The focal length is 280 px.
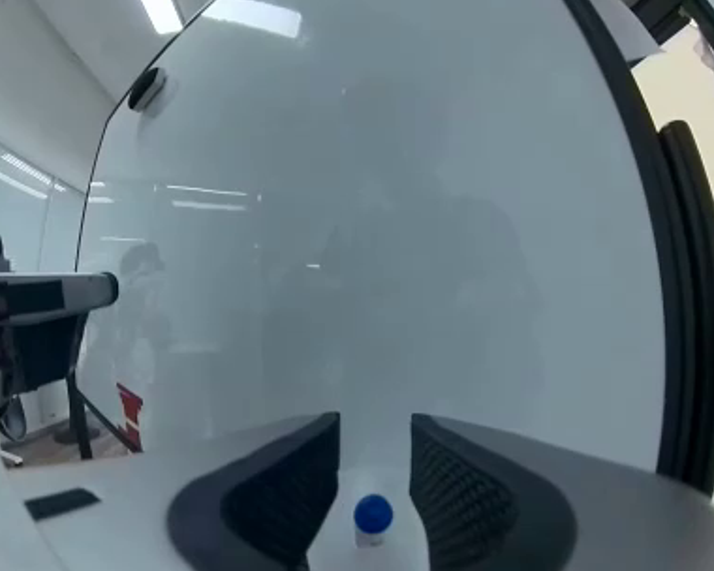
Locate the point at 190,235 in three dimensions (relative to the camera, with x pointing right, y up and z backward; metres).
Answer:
(-0.202, 0.059, -0.315)

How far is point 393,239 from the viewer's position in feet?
0.61

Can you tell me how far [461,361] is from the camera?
0.524 feet

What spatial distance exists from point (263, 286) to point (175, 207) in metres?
0.22

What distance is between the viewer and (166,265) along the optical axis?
0.34m

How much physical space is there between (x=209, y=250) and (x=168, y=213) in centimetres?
13.9

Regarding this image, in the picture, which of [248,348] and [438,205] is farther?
[248,348]

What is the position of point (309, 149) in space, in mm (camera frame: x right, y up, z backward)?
(-43, 118, -231)

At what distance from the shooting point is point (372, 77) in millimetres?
204

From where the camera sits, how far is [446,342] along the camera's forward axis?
16.5 centimetres

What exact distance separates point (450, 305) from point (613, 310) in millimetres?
94

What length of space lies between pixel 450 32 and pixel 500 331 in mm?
230

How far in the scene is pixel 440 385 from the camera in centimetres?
16.5

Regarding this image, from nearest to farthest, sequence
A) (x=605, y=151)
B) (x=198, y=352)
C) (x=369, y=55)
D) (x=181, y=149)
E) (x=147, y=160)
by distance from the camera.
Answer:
1. (x=605, y=151)
2. (x=369, y=55)
3. (x=198, y=352)
4. (x=181, y=149)
5. (x=147, y=160)

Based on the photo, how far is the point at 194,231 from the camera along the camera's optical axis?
0.31m

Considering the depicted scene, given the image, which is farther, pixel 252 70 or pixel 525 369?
pixel 252 70

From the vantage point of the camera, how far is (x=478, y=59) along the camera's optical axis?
16.1cm

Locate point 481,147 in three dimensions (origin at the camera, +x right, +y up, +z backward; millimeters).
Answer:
(79, 89, -160)

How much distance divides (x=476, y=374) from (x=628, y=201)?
13.4cm

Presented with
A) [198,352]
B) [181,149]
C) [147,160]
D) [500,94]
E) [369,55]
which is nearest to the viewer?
[500,94]

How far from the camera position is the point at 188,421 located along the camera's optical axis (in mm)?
298

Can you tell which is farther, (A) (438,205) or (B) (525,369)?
(A) (438,205)

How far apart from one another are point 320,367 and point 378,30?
299mm
